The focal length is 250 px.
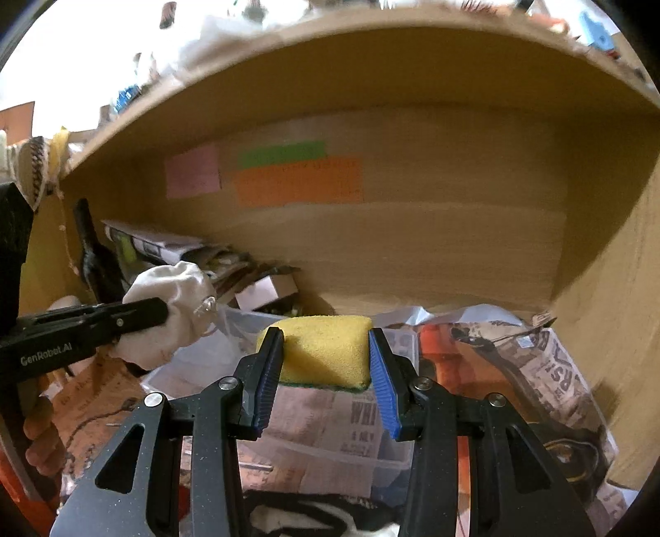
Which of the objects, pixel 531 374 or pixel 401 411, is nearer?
pixel 401 411

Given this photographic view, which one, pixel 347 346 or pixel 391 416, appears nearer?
pixel 391 416

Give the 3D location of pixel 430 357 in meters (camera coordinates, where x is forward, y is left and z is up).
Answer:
(0.320, -0.149, -0.117)

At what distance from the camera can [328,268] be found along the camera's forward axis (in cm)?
39.4

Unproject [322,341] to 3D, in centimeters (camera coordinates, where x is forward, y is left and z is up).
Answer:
(11.6, 0.1, -3.2)

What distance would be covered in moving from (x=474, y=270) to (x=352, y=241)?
0.186 metres

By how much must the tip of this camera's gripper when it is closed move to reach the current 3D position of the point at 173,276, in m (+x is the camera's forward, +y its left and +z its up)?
(0.037, 0.113, 0.035)

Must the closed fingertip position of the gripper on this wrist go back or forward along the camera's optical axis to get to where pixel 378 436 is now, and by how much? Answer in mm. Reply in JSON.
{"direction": "forward", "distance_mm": 92}

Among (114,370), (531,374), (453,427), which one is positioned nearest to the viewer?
(453,427)

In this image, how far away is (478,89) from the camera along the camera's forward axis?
0.532ft

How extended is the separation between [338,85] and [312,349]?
0.220 metres

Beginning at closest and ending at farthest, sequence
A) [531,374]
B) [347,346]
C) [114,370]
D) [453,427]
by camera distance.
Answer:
[453,427], [347,346], [531,374], [114,370]

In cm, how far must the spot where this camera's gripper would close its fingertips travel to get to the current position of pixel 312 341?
1.4

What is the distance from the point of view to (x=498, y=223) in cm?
28.5

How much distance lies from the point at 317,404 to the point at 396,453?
109 millimetres

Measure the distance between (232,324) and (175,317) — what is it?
199 millimetres

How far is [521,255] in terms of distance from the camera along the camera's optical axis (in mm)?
287

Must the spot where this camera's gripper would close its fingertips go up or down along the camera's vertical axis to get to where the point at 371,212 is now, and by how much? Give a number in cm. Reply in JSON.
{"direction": "up", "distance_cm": 12.1}

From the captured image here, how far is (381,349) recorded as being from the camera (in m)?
0.101

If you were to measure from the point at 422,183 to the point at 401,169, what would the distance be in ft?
0.109

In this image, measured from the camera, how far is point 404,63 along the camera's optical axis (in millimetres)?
131

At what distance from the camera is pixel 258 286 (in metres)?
0.359

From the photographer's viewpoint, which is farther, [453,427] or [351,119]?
[351,119]

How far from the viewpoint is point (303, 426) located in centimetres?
24.1

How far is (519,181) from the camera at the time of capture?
0.250 metres

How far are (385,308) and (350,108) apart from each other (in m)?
0.298

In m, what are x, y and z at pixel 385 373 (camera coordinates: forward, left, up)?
(0.087, -0.023, -0.037)
